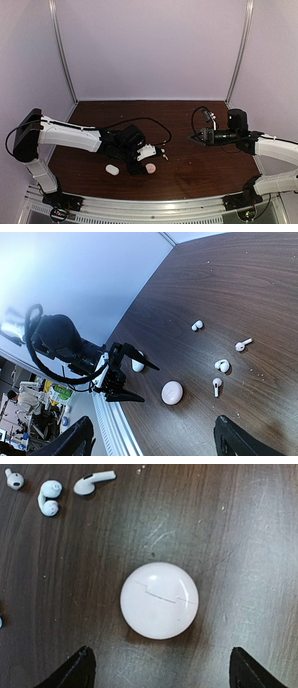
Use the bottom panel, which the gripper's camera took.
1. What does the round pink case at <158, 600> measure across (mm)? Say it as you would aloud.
Forty-nine millimetres
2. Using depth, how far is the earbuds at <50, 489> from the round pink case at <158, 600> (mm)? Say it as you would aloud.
One hundred seventeen millimetres
